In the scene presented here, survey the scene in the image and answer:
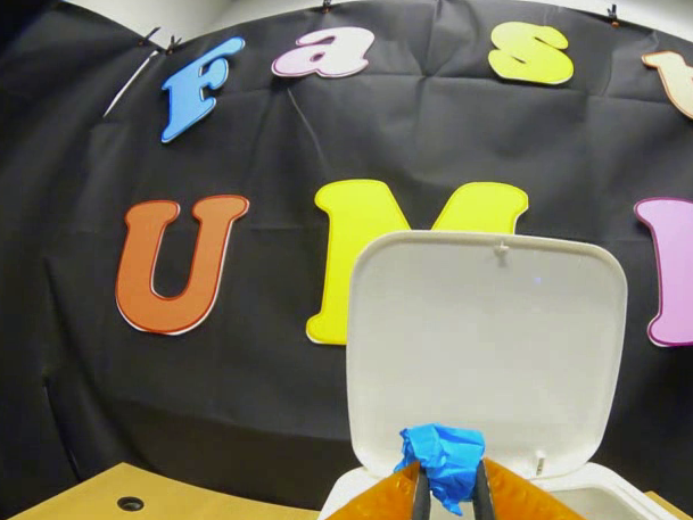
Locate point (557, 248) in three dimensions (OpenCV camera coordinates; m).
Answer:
(0.122, -0.011, 0.189)

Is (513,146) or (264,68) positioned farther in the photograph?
(264,68)

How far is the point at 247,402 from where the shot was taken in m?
0.52

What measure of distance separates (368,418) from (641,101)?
0.88 metres

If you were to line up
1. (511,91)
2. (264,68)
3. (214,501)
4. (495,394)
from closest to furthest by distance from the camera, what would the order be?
(495,394)
(214,501)
(511,91)
(264,68)

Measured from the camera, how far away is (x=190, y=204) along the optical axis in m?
0.65

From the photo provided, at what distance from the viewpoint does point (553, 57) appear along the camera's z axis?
0.63 m

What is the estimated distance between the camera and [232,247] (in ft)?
1.99

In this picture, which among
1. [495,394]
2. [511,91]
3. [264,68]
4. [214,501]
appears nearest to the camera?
[495,394]

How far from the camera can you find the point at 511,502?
0.266 feet

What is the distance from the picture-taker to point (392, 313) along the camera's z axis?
21.0 centimetres

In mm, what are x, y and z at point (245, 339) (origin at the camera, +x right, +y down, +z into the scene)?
(-166, 134, 554)

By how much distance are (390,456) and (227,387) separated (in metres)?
0.41

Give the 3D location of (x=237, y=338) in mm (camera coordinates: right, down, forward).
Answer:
(-181, 133, 556)

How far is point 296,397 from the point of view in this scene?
51.5 cm

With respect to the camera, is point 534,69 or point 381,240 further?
point 534,69

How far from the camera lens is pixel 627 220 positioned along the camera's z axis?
49.2 cm

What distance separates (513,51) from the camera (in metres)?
0.65

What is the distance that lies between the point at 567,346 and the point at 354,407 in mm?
143

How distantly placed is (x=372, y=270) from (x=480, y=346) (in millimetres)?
82

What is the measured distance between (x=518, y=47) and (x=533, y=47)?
0.04 meters

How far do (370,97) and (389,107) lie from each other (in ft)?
0.17

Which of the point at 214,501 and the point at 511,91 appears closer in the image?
the point at 214,501
